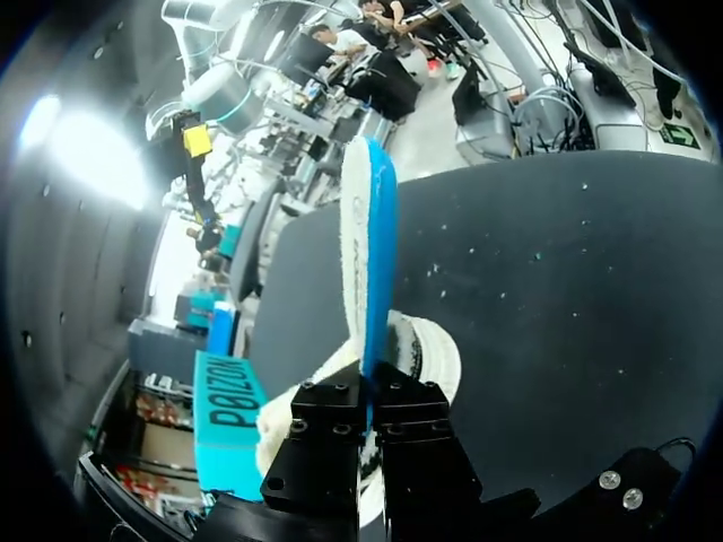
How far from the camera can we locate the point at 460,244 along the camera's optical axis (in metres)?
0.181

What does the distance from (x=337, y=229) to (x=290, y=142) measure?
3.766m

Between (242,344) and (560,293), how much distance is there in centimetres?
141.9

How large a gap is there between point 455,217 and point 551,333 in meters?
0.124

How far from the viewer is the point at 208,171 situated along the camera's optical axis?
159.1cm

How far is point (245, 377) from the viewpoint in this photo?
0.468 m

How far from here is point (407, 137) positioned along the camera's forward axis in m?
1.596

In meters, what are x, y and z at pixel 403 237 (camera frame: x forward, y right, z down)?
(0.237, 0.035, -0.041)

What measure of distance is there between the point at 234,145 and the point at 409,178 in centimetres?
136.8

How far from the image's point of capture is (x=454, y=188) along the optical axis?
200 millimetres

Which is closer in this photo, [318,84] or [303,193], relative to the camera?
[318,84]

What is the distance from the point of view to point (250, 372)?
1.681 ft

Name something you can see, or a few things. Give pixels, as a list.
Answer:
- insole (367, 250)

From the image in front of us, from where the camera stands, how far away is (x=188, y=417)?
238.0 cm

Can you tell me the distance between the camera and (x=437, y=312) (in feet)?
0.594

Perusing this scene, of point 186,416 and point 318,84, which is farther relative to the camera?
point 186,416

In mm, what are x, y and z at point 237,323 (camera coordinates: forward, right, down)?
(1169, -726, 252)

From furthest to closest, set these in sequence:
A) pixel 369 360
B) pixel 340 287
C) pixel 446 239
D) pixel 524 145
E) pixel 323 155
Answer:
1. pixel 323 155
2. pixel 524 145
3. pixel 340 287
4. pixel 446 239
5. pixel 369 360
